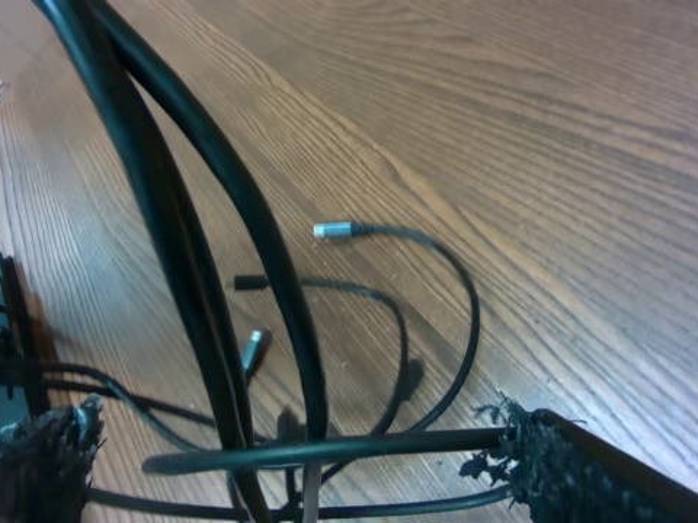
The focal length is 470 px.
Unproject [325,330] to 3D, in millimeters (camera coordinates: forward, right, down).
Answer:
(334, -17, 49)

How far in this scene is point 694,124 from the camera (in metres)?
0.300

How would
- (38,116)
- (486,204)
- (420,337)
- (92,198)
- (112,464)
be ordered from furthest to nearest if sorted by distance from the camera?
1. (38,116)
2. (92,198)
3. (112,464)
4. (486,204)
5. (420,337)

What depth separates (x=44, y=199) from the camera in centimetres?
55.5

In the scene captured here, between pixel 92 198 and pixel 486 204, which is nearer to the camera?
pixel 486 204

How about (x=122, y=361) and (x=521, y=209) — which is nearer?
(x=521, y=209)

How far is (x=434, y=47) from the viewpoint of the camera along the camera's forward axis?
1.344ft

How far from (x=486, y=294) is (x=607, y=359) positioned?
73 millimetres

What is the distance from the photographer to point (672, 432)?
24.1 centimetres

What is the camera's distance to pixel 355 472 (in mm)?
286

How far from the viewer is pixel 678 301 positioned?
0.264m

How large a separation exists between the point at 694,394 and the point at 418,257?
6.49 inches

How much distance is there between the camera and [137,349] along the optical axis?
0.394m

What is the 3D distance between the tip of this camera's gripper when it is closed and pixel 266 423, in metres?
0.245

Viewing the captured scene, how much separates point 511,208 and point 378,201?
9.5cm

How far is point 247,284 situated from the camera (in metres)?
0.378

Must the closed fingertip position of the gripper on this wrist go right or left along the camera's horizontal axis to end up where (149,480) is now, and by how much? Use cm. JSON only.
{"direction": "left", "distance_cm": 14.0}

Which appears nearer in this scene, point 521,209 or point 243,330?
point 521,209

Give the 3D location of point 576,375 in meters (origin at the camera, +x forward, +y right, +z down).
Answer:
(0.267, 0.123, 0.062)

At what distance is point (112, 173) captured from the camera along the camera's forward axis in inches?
20.36

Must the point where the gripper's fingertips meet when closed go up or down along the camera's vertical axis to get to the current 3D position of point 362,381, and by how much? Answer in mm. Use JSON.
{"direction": "down", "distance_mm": 44}

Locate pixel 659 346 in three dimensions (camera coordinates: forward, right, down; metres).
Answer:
(0.258, 0.162, 0.044)

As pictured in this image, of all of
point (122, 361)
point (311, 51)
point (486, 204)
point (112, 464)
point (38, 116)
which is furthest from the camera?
point (38, 116)

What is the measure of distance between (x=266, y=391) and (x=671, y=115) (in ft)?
1.044

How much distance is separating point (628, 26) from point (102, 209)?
0.504m

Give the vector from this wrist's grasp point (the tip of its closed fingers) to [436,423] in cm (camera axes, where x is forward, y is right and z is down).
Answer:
(18.7, 5.9, 6.1)

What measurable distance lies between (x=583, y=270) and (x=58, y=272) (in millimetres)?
489
